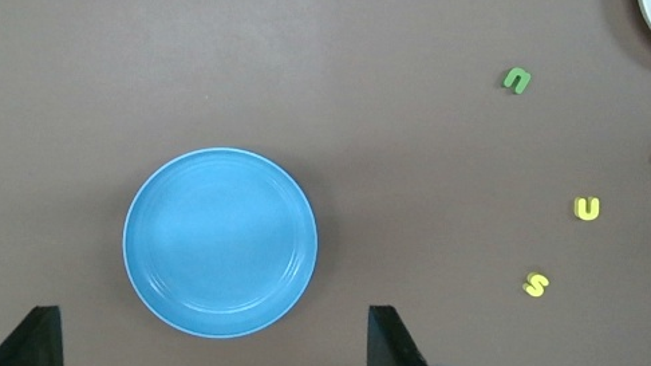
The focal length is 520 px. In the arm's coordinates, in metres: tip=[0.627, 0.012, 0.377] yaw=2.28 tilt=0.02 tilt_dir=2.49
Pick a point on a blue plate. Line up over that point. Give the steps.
Blue plate: at (220, 232)
Spot straight below the gripper: (232, 153)
Offset right in the image ≈ -0.015 m
Offset up in the image ≈ -0.086 m
Image right, in the arm's axes = (cos(yaw), sin(yaw)) = (cos(2.28), sin(2.28)) = (-0.651, 0.759)
Image up, in the arm's axes = (-sin(yaw), cos(yaw)) = (-0.759, -0.651)
Move = offset right · image right + offset up · image up = -0.015 · (-0.651, 0.759) + (-0.086) · (-0.759, -0.651) = (0.075, 0.045) m
Goal = tip + move = (0.627, 0.012) + (0.075, 0.045) = (0.702, 0.057) m
Distance to move = √(0.075² + 0.045²) = 0.087 m
Lined up to begin with (within 0.02 m)? 0.087 ≥ 0.02, so no
